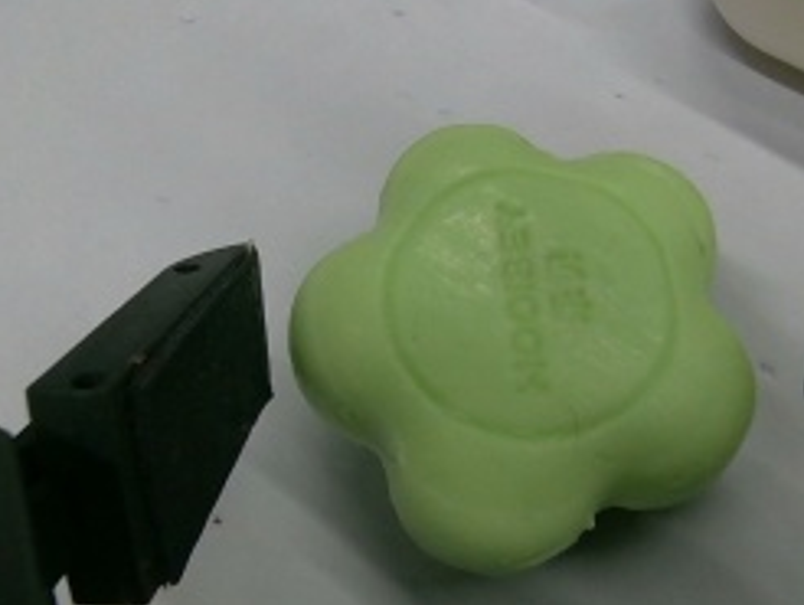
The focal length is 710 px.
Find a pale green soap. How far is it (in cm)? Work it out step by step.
Position in the image: (524, 345)
Edge pixels: (326, 415), (714, 251)
Span in the image = √((714 − 326)² + (415 − 251)²) = 421 px
Actual span ≈ 5.9 cm
Depth = focal length × actual span ÷ span in the image = 710 × 5.9 ÷ 421 = 10.0 cm
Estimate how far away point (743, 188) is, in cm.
14.2
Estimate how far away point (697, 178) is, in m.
0.143
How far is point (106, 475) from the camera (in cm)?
6.3
